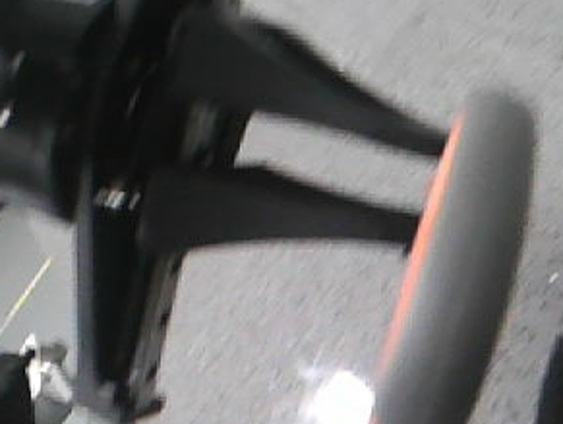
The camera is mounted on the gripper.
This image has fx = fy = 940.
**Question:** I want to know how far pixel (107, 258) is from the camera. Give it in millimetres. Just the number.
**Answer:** 248

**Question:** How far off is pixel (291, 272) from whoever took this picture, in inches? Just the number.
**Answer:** 28.3

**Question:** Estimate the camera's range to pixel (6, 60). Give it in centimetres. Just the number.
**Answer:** 24.4

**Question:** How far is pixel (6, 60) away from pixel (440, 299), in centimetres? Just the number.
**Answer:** 17.4

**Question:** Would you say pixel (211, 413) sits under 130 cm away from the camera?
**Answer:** Yes

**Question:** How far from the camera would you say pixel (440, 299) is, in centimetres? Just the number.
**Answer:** 10.3

